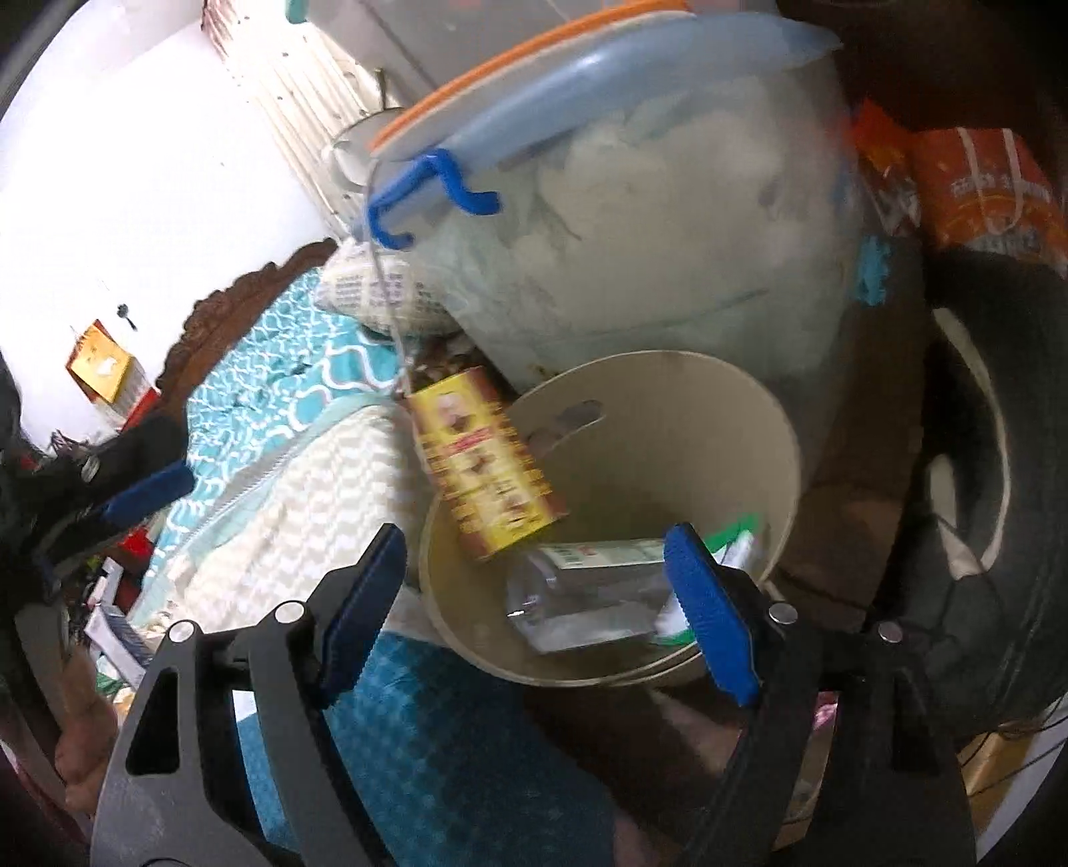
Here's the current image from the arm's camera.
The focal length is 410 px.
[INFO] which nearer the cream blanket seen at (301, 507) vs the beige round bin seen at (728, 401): beige round bin
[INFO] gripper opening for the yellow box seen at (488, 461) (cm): 6.3
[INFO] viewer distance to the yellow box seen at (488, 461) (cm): 26.0
